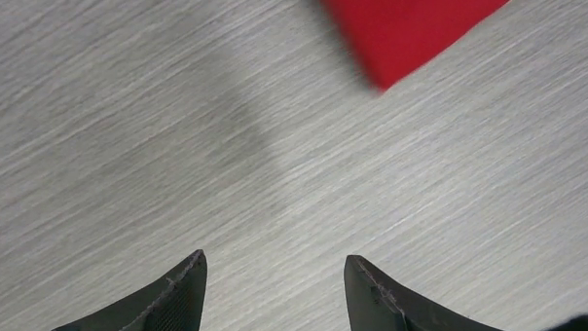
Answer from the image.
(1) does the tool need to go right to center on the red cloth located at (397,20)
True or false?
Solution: true
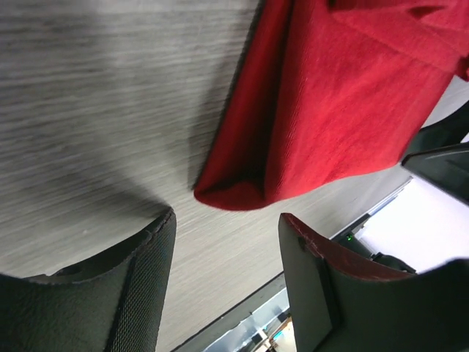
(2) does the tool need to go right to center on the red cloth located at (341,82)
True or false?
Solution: true
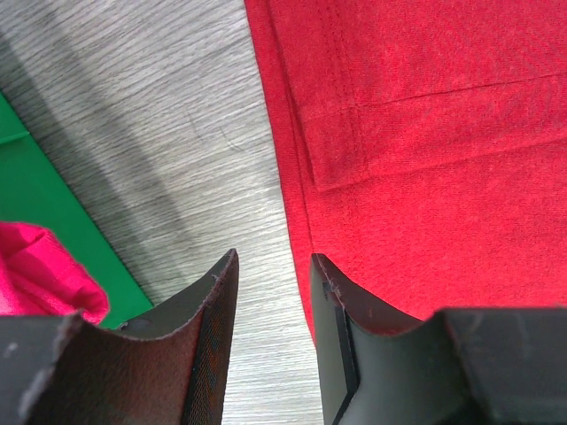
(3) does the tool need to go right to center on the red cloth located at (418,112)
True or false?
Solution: true
